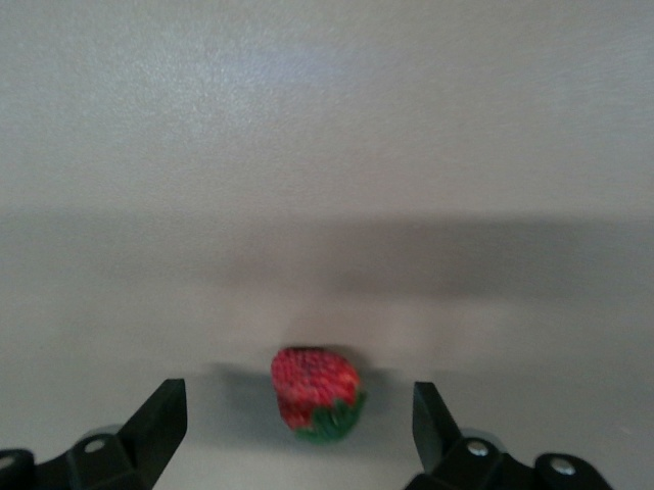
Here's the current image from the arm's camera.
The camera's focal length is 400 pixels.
In this image, the surface at x=629, y=241 is behind the surface at x=465, y=459 by roughly thirty-nine millimetres.
Along the camera's viewing axis, the surface at x=518, y=408 is one hundred fifty-seven millimetres out.
The camera sees the surface at x=553, y=336 at a depth of one hundred fifty millimetres.
